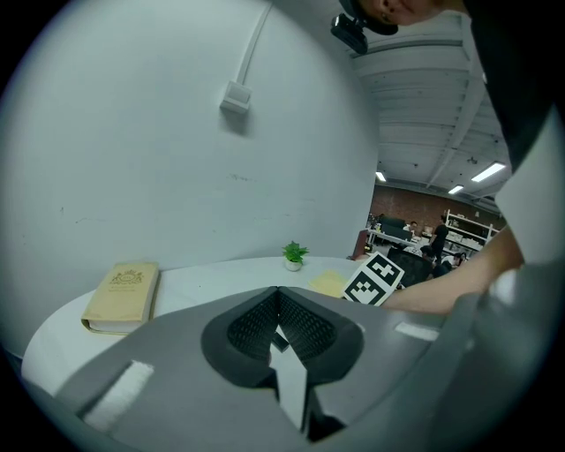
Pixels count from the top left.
At what distance from the camera does the point at (331, 104) appear? Tell me briefly. Around 25.4 inches.
How far into the scene is the point at (328, 106), counting from the camera? Tell me briefly. Approximately 24.9 inches.
Less than 60 inches from the camera: is that where the point at (386, 222) is? no
Estimate the camera's range to the point at (402, 237). Tell me briefly. 104.2 inches.
